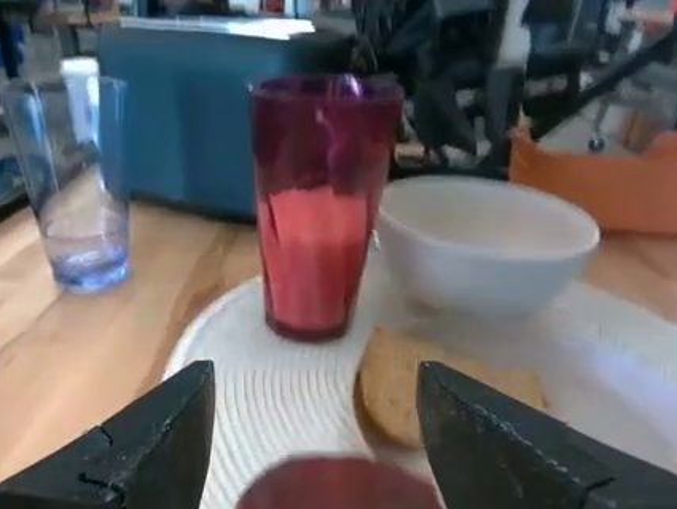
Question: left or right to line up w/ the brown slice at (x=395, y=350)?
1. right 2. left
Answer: 1

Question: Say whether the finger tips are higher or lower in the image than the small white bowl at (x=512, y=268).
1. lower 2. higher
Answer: 1

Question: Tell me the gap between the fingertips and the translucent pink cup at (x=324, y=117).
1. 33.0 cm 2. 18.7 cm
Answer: 2

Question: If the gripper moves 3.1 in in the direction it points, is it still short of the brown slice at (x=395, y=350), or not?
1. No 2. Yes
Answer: 2

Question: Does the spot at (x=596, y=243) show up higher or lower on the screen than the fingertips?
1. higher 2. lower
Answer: 1

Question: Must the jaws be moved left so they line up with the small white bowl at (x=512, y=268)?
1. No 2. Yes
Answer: 1

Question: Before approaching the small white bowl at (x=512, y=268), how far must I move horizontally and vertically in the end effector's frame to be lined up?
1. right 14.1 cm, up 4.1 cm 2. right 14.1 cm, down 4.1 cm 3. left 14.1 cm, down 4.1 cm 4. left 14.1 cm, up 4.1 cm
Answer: 2

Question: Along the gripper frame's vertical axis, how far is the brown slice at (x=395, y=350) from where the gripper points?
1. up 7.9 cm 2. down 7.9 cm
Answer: 2

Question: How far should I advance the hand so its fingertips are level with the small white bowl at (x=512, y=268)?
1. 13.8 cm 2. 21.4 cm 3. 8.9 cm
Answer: 2

